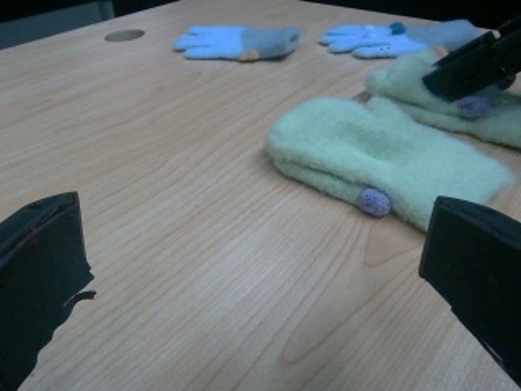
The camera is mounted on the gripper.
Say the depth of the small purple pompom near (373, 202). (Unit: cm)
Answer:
Its depth is about 17.0 centimeters.
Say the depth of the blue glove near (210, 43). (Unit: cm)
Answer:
Its depth is about 36.7 centimeters.
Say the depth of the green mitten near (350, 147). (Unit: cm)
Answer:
Its depth is about 18.6 centimeters.
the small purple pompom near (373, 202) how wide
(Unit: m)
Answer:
About 0.015 meters, judging by the image.
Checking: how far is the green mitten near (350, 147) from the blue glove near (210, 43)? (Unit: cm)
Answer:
Around 23.8 centimeters.
